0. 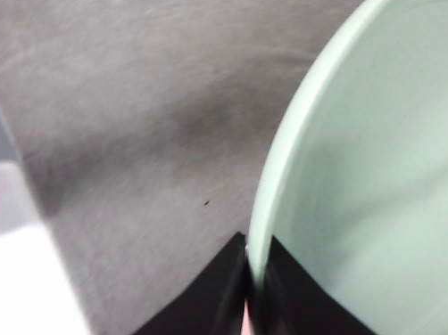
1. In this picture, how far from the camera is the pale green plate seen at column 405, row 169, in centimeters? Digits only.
15.1
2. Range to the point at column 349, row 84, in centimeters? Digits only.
12.3
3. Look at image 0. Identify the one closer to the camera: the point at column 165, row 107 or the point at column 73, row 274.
point at column 73, row 274
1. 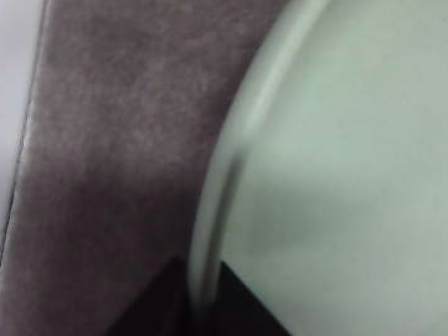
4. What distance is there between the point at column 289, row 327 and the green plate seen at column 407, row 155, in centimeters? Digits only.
5.5
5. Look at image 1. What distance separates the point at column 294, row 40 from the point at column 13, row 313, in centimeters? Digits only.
11.8
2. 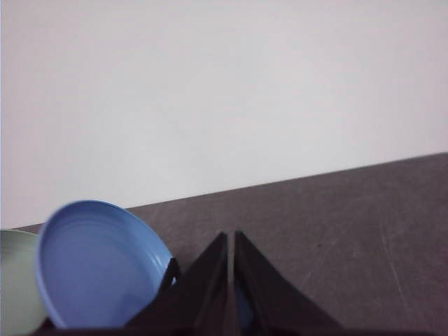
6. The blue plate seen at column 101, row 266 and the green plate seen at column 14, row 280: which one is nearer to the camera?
blue plate
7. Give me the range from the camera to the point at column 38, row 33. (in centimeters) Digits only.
66.9
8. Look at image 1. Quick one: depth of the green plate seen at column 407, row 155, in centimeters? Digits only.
15.1
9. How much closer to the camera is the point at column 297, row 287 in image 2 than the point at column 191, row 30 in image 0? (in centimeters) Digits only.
13.0
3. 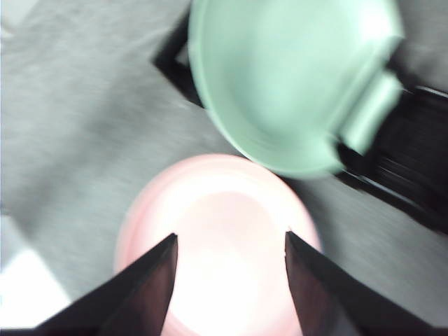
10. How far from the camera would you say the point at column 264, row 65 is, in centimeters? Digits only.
27.4
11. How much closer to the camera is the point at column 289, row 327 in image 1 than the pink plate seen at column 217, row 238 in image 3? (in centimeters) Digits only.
18.4
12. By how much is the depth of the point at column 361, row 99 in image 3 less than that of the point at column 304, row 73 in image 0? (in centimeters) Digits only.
24.6
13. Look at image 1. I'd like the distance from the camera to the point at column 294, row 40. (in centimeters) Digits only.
9.7
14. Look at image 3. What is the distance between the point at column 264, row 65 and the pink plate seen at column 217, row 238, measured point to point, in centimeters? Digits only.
17.8
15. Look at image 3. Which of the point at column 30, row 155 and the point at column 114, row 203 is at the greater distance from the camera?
point at column 30, row 155
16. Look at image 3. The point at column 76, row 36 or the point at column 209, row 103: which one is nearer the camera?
point at column 209, row 103
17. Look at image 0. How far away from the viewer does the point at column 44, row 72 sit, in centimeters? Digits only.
53.1
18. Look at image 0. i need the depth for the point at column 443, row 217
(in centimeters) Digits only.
17.1
